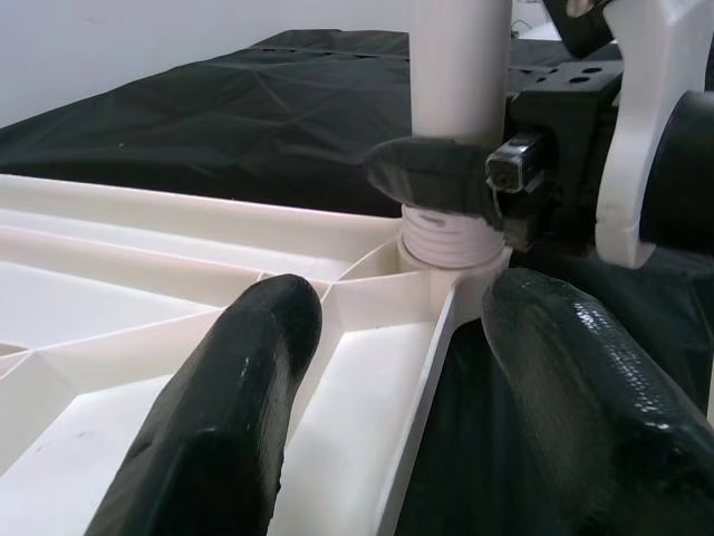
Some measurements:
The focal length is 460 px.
**Question:** Depth difference? the spot at x=469, y=295 vs. the spot at x=569, y=188.
**Answer:** Approx. 55 mm.

**Question:** When you look at this photo, can you tell me which of the two, the spot at x=600, y=161 or the spot at x=266, y=482, is positioned farther away from the camera that took it?
**Answer:** The spot at x=600, y=161.

**Question:** Is it more than 260 mm from the camera to the spot at x=449, y=176?
**Answer:** No.

**Question:** how far away is the spot at x=567, y=176 from the camera in this shot
**Answer:** Approx. 141 mm.

**Question:** please estimate depth for the spot at x=604, y=364
**Answer:** Approx. 62 mm.

